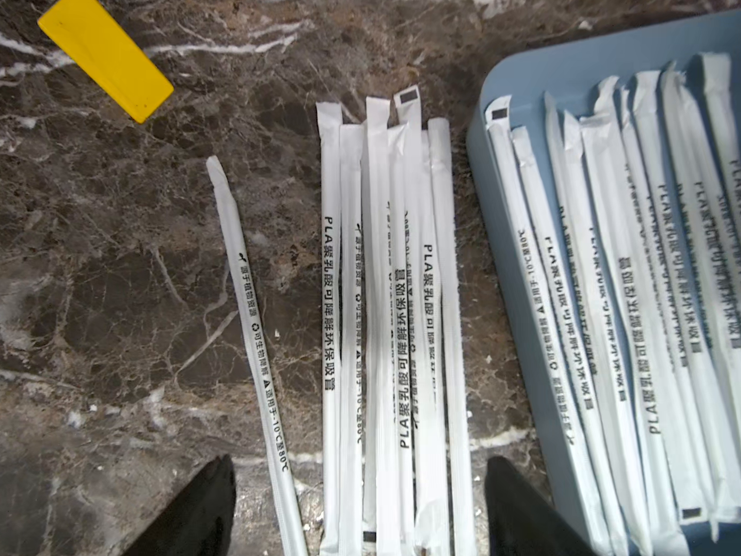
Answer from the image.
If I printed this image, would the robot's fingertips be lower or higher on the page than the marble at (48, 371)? lower
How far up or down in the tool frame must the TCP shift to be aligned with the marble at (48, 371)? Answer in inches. down 1.8
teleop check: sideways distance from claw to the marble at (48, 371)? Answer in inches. left 6.5
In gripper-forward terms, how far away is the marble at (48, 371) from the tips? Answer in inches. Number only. 3.5
